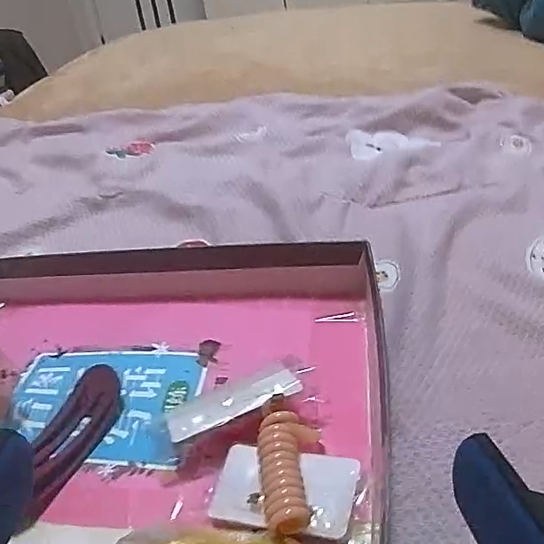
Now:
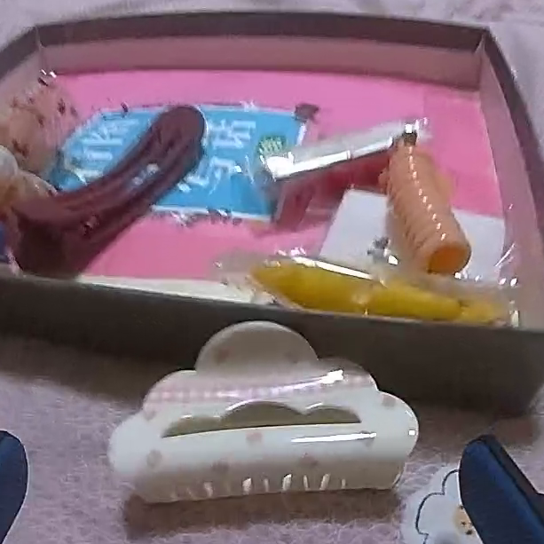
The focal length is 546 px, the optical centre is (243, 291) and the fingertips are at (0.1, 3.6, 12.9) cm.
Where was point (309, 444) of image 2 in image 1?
out of view
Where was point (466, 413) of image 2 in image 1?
out of view
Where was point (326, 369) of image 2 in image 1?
out of view
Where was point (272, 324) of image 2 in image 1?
out of view
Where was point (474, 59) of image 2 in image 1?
[358, 272]
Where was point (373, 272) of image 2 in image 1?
out of view
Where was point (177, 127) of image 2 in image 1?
[99, 388]
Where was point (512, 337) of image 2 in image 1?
out of view
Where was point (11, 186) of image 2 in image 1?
out of view
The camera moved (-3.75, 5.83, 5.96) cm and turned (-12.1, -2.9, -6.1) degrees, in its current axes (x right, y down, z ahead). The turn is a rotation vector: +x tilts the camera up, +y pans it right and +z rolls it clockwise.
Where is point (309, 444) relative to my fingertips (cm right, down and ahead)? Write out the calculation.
Match in image 1: out of view, so can't triangulate
Depth by eye ~ 12.5 cm
Right of the camera = (x - centre x) * depth / focal length = (309 - 243) * 12.5 / 546 = 1.5 cm
Down from the camera = (y - centre y) * depth / focal length = (444 - 291) * 12.5 / 546 = 3.5 cm
Offset = (right, down, depth) - fingertips = (1.5, 3.5, 12.5) - (0.1, 3.6, 12.9) = (1.4, -0.1, -0.4) cm
Between the fingers? yes
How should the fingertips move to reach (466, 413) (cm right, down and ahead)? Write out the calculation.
Match in image 1: out of view, so can't triangulate
Depth by eye ~ 14.8 cm
Right of the camera ~ 6.6 cm
Down from the camera ~ 3.6 cm
Offset = (right, down, depth) - fingertips = (6.6, 3.6, 14.8) - (0.1, 3.6, 12.9) = (6.5, 0.0, 1.9) cm
Between the fingers? no
